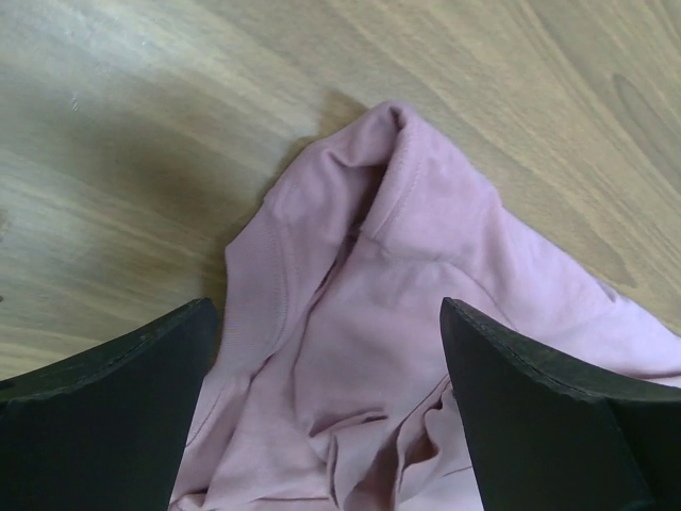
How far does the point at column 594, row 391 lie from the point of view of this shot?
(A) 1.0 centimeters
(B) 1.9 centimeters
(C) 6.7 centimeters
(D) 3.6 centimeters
C

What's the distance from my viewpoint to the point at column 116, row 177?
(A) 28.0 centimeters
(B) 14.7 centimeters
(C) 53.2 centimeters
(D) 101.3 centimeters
B

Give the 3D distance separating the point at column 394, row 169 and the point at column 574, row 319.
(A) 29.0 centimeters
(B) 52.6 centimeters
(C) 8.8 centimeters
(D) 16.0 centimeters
D

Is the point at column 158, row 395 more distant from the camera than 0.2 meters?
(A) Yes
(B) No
B

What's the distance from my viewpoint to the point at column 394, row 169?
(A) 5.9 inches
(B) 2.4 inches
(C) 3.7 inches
A

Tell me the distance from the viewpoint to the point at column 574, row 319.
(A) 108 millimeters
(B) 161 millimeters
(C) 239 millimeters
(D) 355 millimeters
C

